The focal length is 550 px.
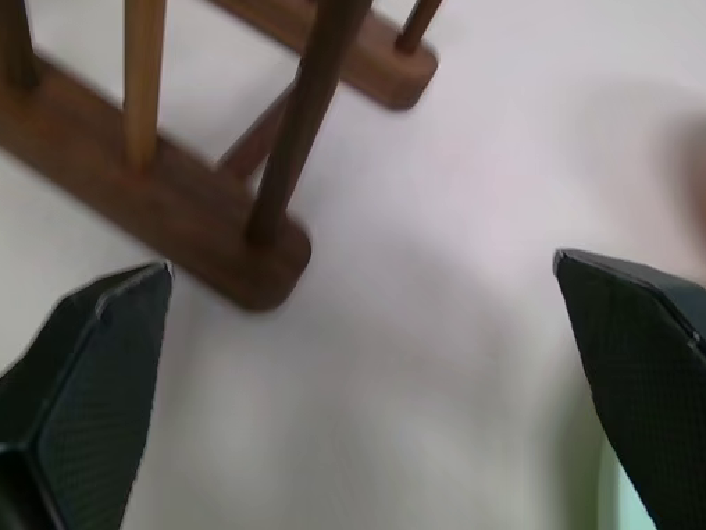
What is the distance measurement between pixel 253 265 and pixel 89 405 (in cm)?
9.0

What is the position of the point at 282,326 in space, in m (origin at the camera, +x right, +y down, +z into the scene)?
(-0.020, 0.018, 0.159)

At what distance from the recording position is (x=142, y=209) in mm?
149

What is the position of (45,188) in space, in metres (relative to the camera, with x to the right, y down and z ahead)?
(-0.089, -0.022, 0.152)

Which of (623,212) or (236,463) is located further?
(623,212)

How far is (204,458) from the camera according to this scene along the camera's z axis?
133mm

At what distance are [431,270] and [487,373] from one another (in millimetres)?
37

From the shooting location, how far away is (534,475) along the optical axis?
0.539 feet

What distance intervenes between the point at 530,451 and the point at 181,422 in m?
0.10

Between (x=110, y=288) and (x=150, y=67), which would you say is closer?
(x=110, y=288)

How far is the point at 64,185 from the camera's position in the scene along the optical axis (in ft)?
0.49

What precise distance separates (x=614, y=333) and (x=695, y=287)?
0.01 meters

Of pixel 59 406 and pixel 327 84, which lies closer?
pixel 59 406

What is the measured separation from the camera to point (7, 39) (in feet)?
0.44

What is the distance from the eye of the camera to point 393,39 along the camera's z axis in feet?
0.69

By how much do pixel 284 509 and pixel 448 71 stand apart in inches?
7.44

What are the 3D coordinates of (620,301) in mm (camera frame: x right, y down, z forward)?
(40, 5, 85)

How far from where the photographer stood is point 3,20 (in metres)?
0.13

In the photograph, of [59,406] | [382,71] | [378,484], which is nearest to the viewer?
[59,406]

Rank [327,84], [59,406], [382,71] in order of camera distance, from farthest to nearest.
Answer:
[382,71], [327,84], [59,406]

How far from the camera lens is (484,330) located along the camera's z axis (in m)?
0.18

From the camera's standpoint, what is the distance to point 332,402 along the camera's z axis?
0.15m

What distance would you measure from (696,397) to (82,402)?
0.242 ft
